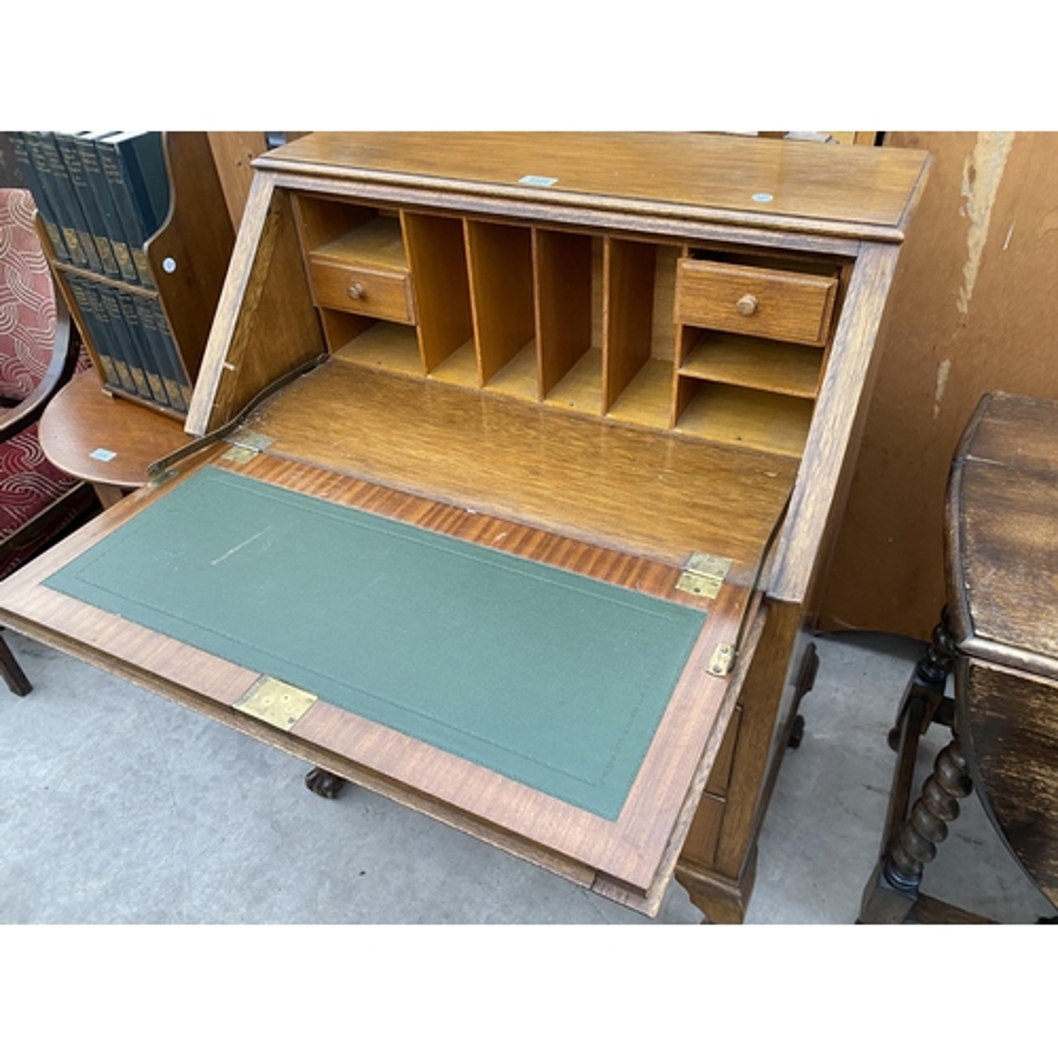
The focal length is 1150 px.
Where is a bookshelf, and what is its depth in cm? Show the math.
Pixel: (134, 250)
Endpoints: (100, 134), (180, 420)
Span in pixels = sqrt((180 - 100)^2 + (420 - 134)^2) = 297 px
True span ≈ 42.4 cm
Depth = focal length * true span / span in pixels = 1150 * 42.4 / 297 = 164.2 cm
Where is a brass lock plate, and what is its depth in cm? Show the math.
Pixel: (276, 703)
Endpoints: (240, 699), (312, 705)
Span in pixels = sqrt((312 - 240)^2 + (705 - 699)^2) = 72 px
True span ≈ 7.0 cm
Depth = focal length * true span / span in pixels = 1150 * 7.0 / 72 = 111.8 cm
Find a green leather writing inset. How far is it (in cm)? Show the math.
Pixel: (403, 627)
Endpoints: (98, 544), (663, 709)
Span in pixels = sqrt((663 - 98)^2 + (709 - 544)^2) = 589 px
True span ≈ 59.4 cm
Depth = focal length * true span / span in pixels = 1150 * 59.4 / 589 = 116.0 cm
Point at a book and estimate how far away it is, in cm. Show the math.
Pixel: (125, 204)
Endpoints: (104, 134), (153, 288)
Span in pixels = sqrt((153 - 104)^2 + (288 - 134)^2) = 162 px
True span ≈ 22.0 cm
Depth = focal length * true span / span in pixels = 1150 * 22.0 / 162 = 156.2 cm
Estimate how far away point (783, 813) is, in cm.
169.6
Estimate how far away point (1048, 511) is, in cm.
121.5
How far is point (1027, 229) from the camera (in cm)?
143.7
